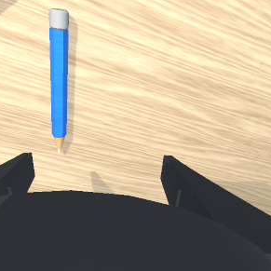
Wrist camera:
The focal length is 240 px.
The straight-line distance between the surface at (47, 56) and the pencil at (59, 73) is 1.3 cm.
The nearer to the camera, of the surface at (264, 80) and the surface at (47, 56), is the surface at (47, 56).
The surface at (265, 187) sits 23.2 cm from the camera.
The surface at (182, 98) appears at a camera distance of 16.2 cm.
In camera coordinates, the pencil at (59, 73) has a depth of 12.7 cm.
The scene depth at the surface at (217, 100) is 16.9 cm.
